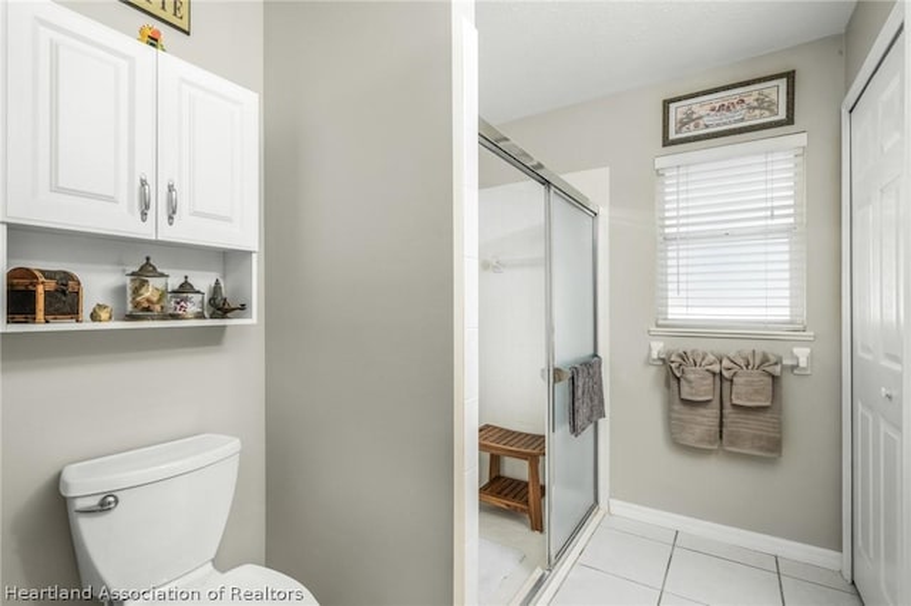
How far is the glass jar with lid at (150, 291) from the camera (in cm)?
125.1
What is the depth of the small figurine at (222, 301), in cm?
142.4
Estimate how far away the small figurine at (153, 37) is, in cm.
122.3
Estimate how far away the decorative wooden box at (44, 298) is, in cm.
99.7
